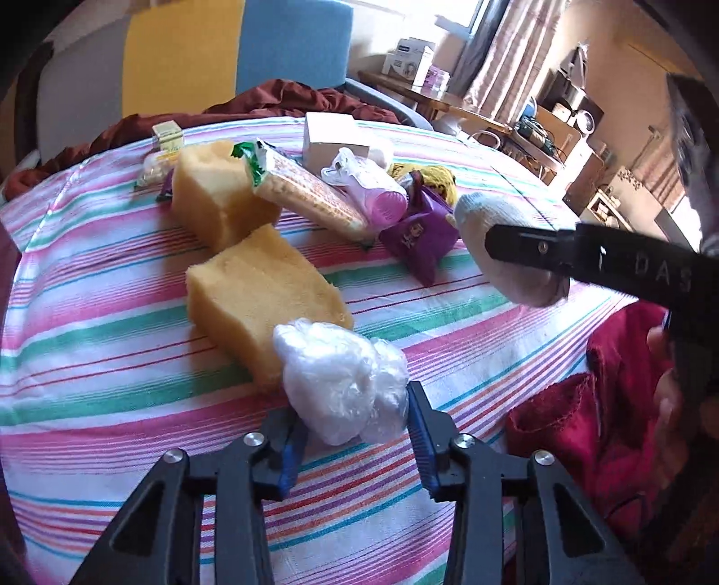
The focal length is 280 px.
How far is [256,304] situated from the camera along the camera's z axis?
11.2cm

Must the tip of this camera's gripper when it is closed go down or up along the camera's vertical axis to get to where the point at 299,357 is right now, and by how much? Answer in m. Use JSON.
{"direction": "up", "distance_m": 0.020}

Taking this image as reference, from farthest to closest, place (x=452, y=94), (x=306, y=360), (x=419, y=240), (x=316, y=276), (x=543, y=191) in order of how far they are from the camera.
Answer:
(x=452, y=94)
(x=543, y=191)
(x=419, y=240)
(x=316, y=276)
(x=306, y=360)

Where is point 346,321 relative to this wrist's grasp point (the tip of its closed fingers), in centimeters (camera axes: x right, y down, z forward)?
(-0.5, -3.1, 0.4)

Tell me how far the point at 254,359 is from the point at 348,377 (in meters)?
0.04

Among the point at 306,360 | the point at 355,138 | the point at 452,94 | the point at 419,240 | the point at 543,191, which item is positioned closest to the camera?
the point at 306,360

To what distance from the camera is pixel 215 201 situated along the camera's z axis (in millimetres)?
131

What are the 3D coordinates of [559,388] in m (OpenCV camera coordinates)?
(0.133, 0.049, 0.141)

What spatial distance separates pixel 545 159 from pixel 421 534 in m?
1.79

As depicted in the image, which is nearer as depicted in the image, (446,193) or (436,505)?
(436,505)

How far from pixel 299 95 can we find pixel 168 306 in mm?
562

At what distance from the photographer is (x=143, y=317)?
0.12m

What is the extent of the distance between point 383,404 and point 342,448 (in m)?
0.04

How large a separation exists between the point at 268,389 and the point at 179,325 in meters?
0.07

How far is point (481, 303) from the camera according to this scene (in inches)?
7.49

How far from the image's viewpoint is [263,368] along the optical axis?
106 millimetres

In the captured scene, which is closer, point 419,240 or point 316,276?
point 316,276

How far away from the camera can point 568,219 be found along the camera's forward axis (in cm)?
40.9

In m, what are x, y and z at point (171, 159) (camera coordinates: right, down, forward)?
(-0.176, -0.147, 0.186)

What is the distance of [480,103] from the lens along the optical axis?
107.5cm

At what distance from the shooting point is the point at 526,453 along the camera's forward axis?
0.12 metres

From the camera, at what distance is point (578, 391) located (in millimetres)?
126

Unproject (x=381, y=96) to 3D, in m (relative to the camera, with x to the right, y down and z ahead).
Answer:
(0.069, -0.625, 0.610)

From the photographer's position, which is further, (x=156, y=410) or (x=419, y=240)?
(x=419, y=240)

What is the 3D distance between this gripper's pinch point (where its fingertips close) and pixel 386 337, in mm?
37

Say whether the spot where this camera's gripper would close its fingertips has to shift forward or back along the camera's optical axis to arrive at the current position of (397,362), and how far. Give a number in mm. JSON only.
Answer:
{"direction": "back", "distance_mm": 22}

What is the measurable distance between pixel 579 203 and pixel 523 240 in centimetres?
262.9
